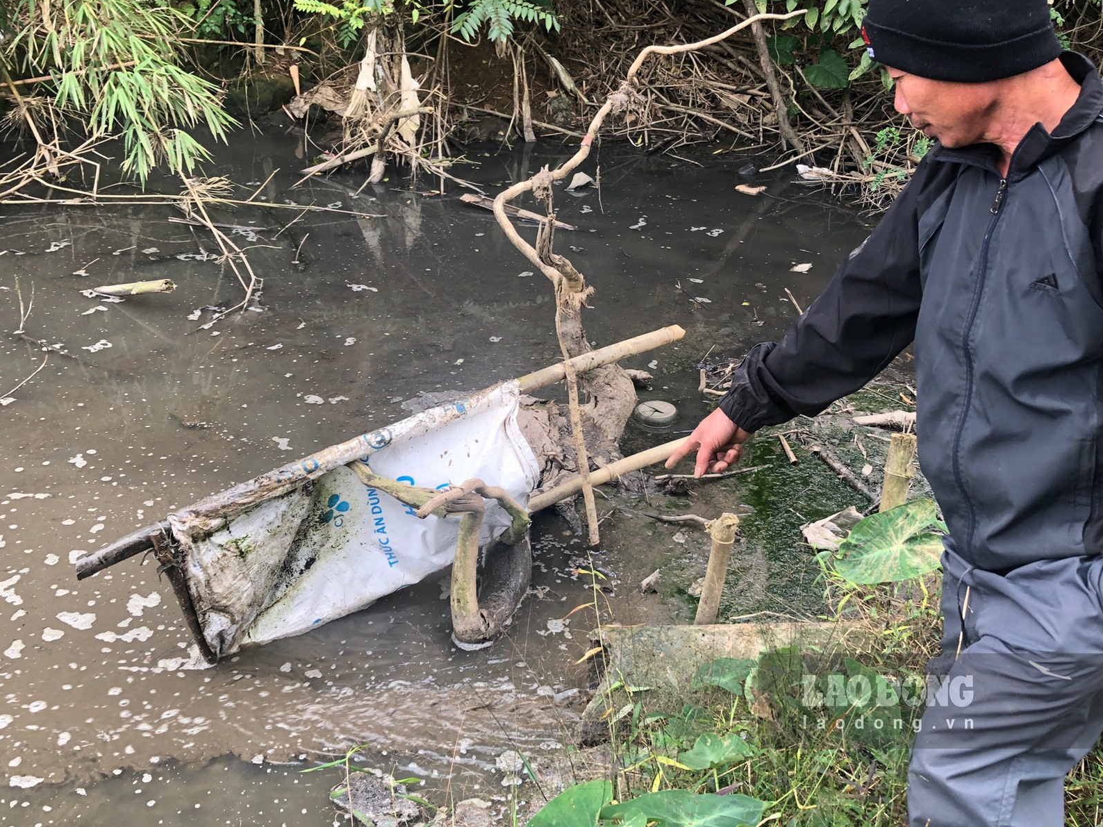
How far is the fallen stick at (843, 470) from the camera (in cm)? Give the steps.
Opposite edges: (812, 444), (877, 503)
Real size ≈ 37.7 cm
Size in the image = √((877 − 812)² + (503 − 444)²) = 88 px
Focal length ≈ 950 px
Distance from the camera = focal length × real size / size in the image = 950 × 37.7 / 88 = 407.0 cm
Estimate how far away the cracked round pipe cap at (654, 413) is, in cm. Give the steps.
Opposite edges: (633, 411), (676, 415)
Real size ≈ 20.5 cm
Size in the image = √((676 − 633)² + (415 − 411)²) = 43 px
Distance from the camera = focal length × real size / size in the image = 950 × 20.5 / 43 = 452.9 cm
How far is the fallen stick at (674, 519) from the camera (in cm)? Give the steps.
Opposite edges: (636, 511), (711, 525)
Real size ≈ 30.7 cm
Size in the image = √((711 − 636)² + (525 − 511)²) = 76 px
Distance from the camera = focal length × real size / size in the image = 950 × 30.7 / 76 = 383.8 cm
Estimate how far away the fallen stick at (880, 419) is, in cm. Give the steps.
Opposite edges: (853, 415), (915, 424)
Real size ≈ 29.5 cm
Size in the image = √((915 − 853)² + (424 − 415)²) = 63 px
Distance from the camera = focal length × real size / size in the image = 950 × 29.5 / 63 = 444.8 cm
